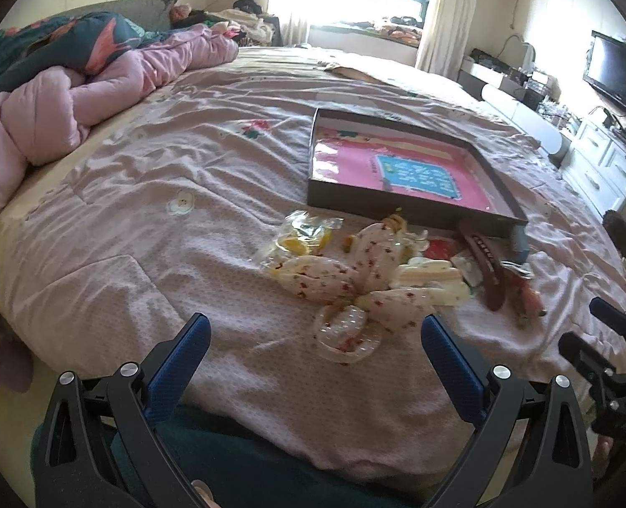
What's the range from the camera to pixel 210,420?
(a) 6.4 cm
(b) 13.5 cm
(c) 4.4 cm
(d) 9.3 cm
(b)
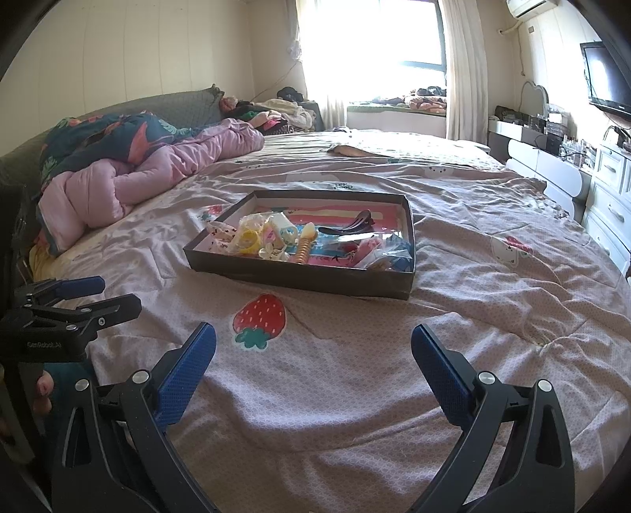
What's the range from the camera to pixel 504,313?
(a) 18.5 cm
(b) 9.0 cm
(a)
